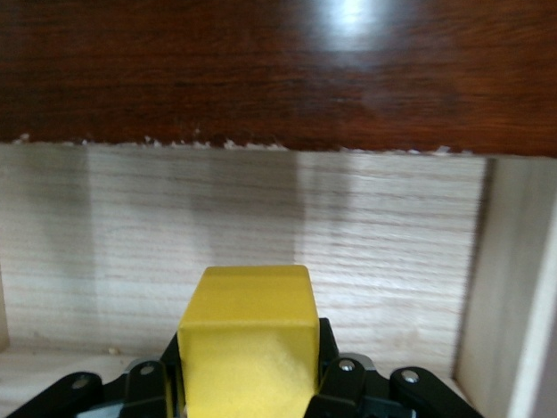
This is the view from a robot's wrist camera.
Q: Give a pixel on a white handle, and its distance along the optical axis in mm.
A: This image doesn't seem to have a white handle in it.
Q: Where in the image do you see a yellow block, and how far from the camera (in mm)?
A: (249, 341), 124 mm
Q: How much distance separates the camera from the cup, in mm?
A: I can't spot any cup.
